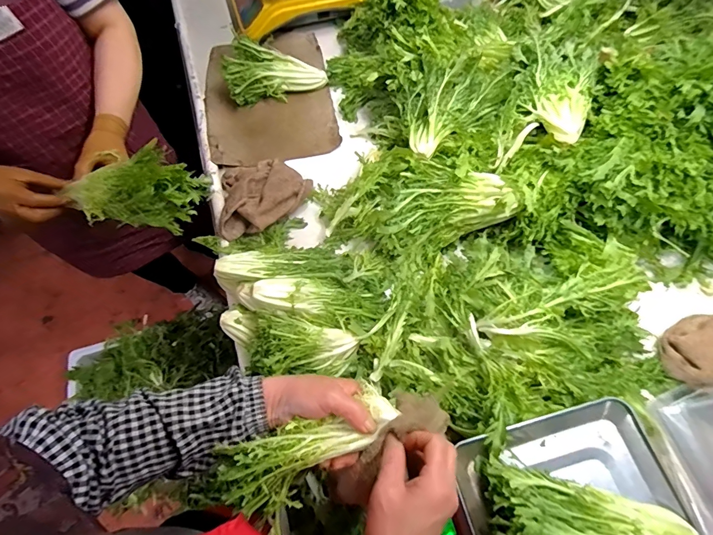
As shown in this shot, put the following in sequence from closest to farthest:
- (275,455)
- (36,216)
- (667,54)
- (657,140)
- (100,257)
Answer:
(275,455) < (36,216) < (657,140) < (667,54) < (100,257)

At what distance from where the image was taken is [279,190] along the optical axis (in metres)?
0.714

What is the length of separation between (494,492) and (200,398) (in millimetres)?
338

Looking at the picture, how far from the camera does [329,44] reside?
1.002m

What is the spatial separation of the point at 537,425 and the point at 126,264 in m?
0.977

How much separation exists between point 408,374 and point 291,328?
0.180 metres

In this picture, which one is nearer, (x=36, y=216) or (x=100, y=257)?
(x=36, y=216)

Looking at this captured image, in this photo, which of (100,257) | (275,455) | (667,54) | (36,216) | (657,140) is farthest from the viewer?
(100,257)

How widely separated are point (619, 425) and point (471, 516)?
21.1 centimetres

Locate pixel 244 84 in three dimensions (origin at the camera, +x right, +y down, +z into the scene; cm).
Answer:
(-24.6, -40.4, 84.9)

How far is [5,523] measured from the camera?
0.726ft

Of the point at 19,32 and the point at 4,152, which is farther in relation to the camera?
the point at 4,152

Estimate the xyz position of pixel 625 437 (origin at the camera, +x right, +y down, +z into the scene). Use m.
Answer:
(0.323, 0.204, 0.464)

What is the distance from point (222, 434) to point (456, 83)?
28.14 inches

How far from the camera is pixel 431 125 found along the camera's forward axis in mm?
687

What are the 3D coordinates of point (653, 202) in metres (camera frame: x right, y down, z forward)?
(0.451, -0.099, 0.587)

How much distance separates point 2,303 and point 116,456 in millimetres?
1668

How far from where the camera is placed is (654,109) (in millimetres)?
645

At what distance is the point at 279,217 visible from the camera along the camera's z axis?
717mm

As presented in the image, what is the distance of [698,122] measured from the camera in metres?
0.615

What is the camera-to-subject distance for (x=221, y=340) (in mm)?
1114

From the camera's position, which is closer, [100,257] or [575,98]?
[575,98]

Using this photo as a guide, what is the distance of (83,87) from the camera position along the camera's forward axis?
2.193 ft
